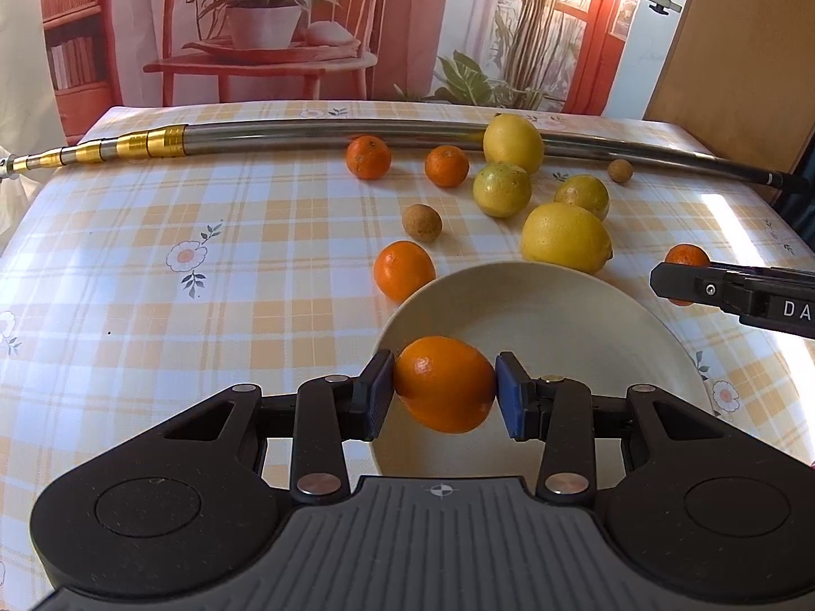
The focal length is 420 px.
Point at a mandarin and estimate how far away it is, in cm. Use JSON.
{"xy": [443, 383], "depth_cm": 12.8}
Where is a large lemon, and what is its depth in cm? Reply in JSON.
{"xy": [564, 237], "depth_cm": 26.6}
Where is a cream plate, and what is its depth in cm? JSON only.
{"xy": [562, 330], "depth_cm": 25.4}
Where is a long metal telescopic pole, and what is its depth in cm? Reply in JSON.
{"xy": [337, 135], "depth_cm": 36.3}
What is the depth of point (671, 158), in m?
0.46
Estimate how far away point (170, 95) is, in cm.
66.0
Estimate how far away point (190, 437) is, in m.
0.07
